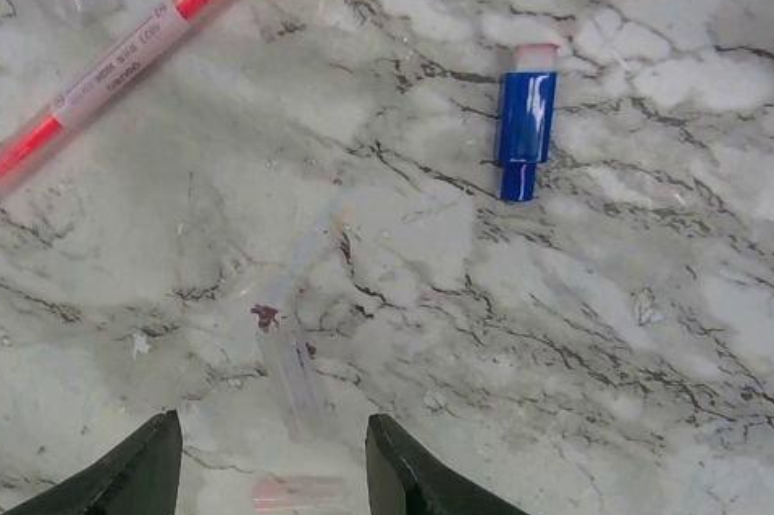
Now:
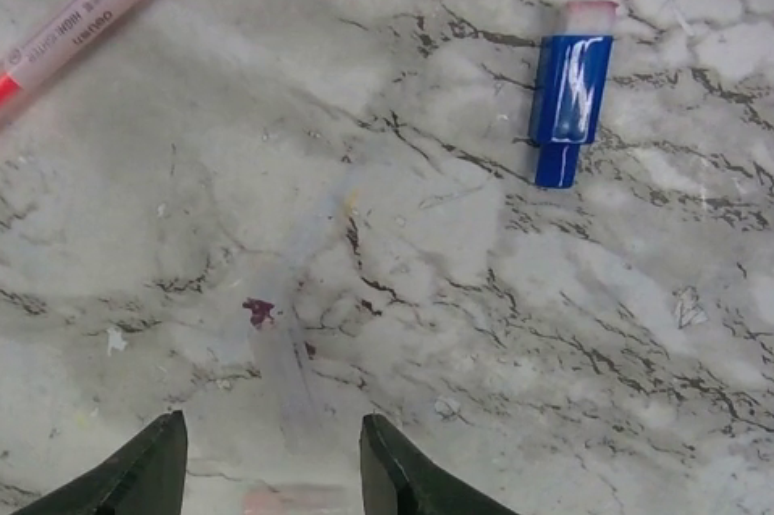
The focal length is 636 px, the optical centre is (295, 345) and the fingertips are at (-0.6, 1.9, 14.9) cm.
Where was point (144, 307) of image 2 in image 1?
[165, 314]
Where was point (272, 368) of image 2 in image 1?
[277, 367]
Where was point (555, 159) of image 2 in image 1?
[515, 176]
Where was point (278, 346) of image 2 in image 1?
[283, 347]
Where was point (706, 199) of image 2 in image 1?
[653, 209]
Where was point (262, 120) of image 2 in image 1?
[266, 149]
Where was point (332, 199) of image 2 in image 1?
[326, 216]
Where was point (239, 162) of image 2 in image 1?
[247, 185]
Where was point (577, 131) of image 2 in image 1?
[532, 152]
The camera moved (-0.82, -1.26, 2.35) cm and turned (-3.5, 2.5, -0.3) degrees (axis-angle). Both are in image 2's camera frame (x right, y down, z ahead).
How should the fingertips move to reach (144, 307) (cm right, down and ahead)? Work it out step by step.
Match in image 1: (165, 314)
Lens distortion: small
Corrected for the turn = (165, 314) rotated by (3.5, -2.5, 0.3) degrees = (135, 274)
Disparity in y = 274 - 307 = -33 px
Pixels from centre = 274 - 345 = -71 px
Depth = (focal length * move down - pixels from centre * move ahead) / disparity = (636 * (-1.26) - (-71) * 2.35) / (-33) = (-801.36 - (-166.85)) / (-33) = -634.51 / (-33) = 19.2 cm
Right of the camera = (x - centre x) * depth / focal length = (144 - 295) * 19.2 / 636 = -4.6 cm
Down from the camera = (y - centre y) * depth / focal length = (307 - 345) * 19.2 / 636 = -1.1 cm
From the fingertips = (right, down, depth) - fingertips = (-4.6, -1.1, 19.2) - (-0.6, 1.9, 14.9) = (-4.0, -3.0, 4.3) cm
Would the fingertips close on that exact spot? no
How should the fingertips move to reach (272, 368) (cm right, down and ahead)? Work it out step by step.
Match in image 1: (277, 367)
Lens distortion: small
Corrected for the turn = (277, 367) rotated by (3.5, -2.5, 0.3) degrees = (249, 328)
Disparity in y = 328 - 368 = -40 px
Pixels from centre = 328 - 345 = -17 px
Depth = (focal length * move down - pixels from centre * move ahead) / disparity = (636 * (-1.26) - (-17) * 2.35) / (-40) = (-801.36 - (-39.95)) / (-40) = -761.41 / (-40) = 19.0 cm
Right of the camera = (x - centre x) * depth / focal length = (272 - 295) * 19.0 / 636 = -0.7 cm
Down from the camera = (y - centre y) * depth / focal length = (368 - 345) * 19.0 / 636 = 0.7 cm
From the fingertips = (right, down, depth) - fingertips = (-0.7, 0.7, 19.0) - (-0.6, 1.9, 14.9) = (-0.1, -1.2, 4.1) cm
Would the fingertips close on that exact spot? no
